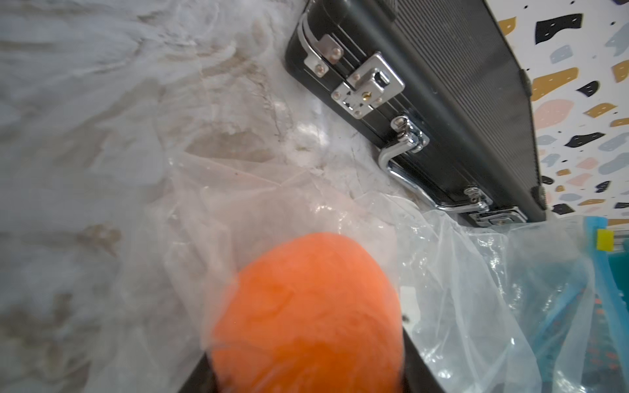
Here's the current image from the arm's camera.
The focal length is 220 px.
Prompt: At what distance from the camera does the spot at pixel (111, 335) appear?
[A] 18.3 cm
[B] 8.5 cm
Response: [B]

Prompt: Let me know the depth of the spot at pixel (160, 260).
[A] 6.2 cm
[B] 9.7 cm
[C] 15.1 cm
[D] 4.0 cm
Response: [B]

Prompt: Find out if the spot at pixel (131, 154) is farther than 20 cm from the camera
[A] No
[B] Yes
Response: [A]

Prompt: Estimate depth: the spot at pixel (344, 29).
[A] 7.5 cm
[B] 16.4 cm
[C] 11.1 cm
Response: [C]

